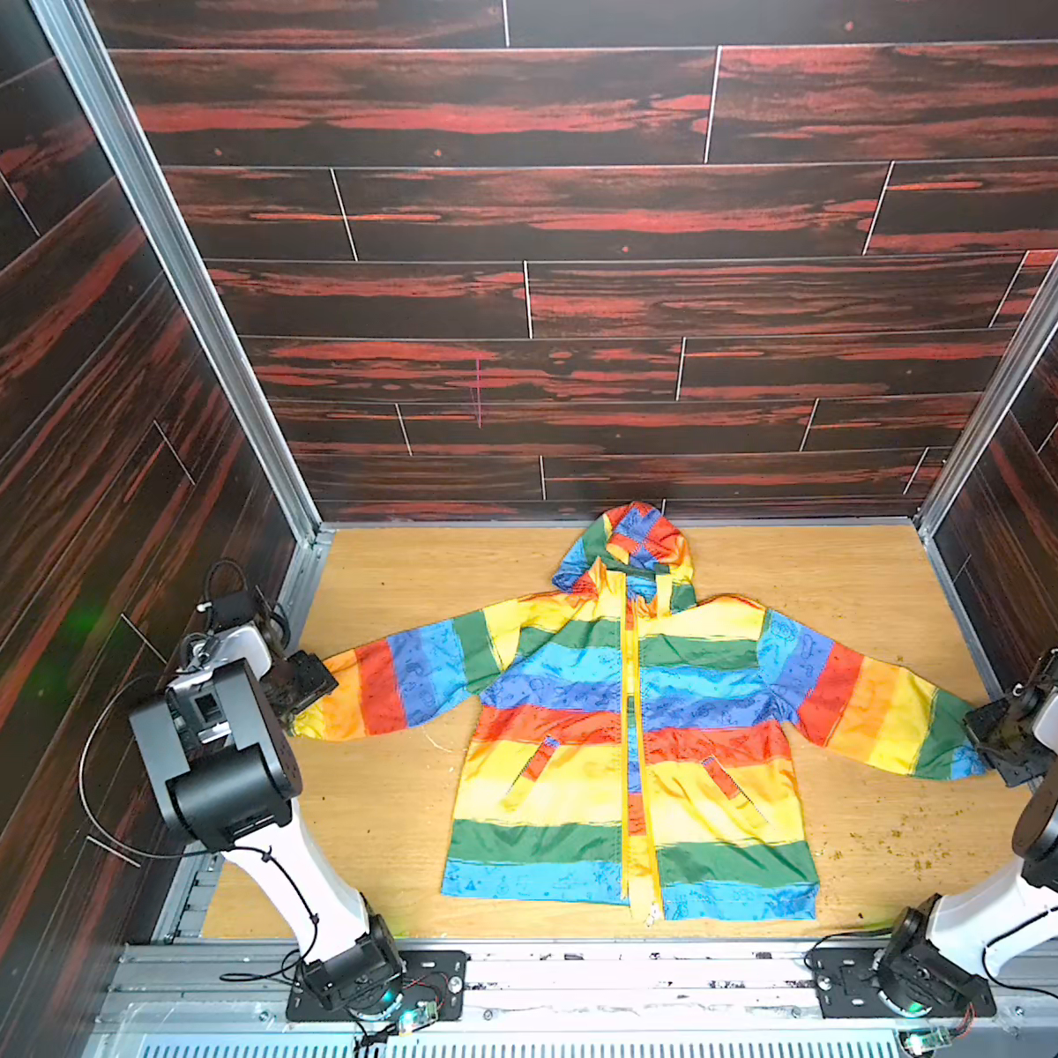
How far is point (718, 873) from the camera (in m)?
0.830
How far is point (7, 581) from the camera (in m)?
0.620
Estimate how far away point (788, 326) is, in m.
0.944
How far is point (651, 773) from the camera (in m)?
0.914
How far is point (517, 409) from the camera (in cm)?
105.0
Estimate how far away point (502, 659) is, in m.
1.033
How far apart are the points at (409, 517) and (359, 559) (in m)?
0.140
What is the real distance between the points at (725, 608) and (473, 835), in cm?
52.2
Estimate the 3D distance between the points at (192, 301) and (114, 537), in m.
0.364
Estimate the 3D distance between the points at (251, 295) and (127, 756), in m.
0.635
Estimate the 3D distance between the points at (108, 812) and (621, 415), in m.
0.874
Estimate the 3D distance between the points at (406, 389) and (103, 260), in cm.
38.9
